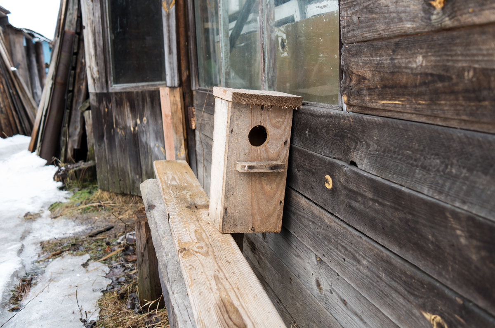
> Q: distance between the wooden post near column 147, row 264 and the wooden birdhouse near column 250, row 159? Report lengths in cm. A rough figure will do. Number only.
72
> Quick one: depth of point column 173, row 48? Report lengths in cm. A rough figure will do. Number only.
224
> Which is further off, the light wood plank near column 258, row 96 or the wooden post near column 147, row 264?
wooden post
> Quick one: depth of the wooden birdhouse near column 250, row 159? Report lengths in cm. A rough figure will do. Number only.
124
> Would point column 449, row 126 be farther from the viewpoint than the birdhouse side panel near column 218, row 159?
Nope
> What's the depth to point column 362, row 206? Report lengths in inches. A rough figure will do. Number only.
41
